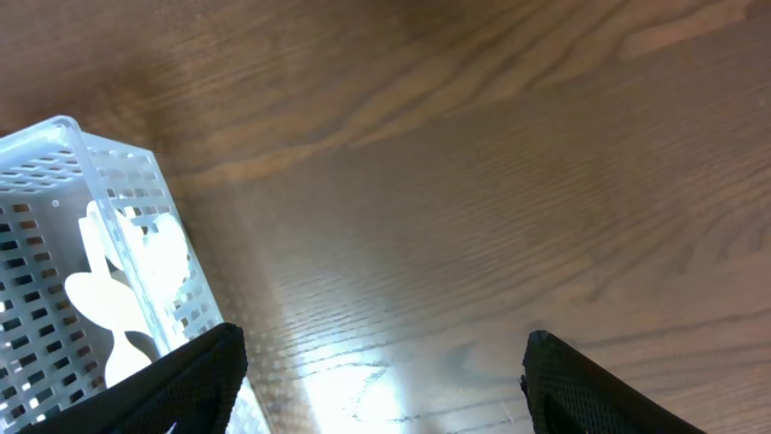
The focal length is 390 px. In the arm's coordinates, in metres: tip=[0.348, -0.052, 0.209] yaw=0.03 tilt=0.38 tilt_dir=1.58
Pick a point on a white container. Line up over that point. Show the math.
White container: at (89, 179)
Spot straight below the gripper: (381, 246)
Gap right in the picture ≈ -0.171 m
Gap up in the picture ≈ 0.049 m
Picture right, in the arm's axes = (cos(yaw), sin(yaw)) = (cos(0.03), sin(0.03)) = (1.000, 0.030)
Picture up, in the arm's axes = (-sin(yaw), cos(yaw)) = (-0.030, 1.000)
Move = gap right × picture right + gap up × picture up = -0.171 × (1.000, 0.030) + 0.049 × (-0.030, 1.000) = (-0.172, 0.044) m
Target = tip + move = (0.348, -0.052) + (-0.172, 0.044) = (0.176, -0.008) m
Length of the move = √((-0.172)² + 0.044²) = 0.178 m
Already lined up (within 0.02 m)? 0.178 ≥ 0.02, so no
